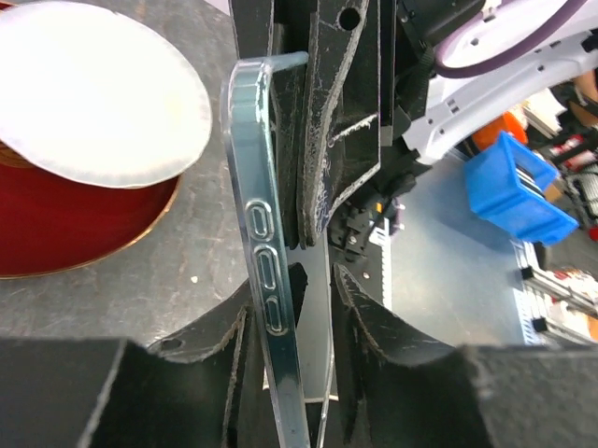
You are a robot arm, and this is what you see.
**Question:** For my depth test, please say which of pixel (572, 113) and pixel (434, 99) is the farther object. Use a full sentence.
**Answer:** Given pixel (572, 113) and pixel (434, 99), the farther one from the lens is pixel (572, 113).

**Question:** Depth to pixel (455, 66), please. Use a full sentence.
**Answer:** In camera coordinates, pixel (455, 66) has a depth of 0.281 metres.

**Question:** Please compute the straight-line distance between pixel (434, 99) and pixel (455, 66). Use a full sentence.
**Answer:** distance from pixel (434, 99) to pixel (455, 66) is roughly 0.060 metres

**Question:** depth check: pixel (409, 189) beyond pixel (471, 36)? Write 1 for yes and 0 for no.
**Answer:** 1

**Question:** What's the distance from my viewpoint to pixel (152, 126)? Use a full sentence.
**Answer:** Looking through the camera, pixel (152, 126) is about 0.401 metres away.

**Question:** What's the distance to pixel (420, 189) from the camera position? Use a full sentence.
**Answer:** In camera coordinates, pixel (420, 189) has a depth of 0.701 metres.

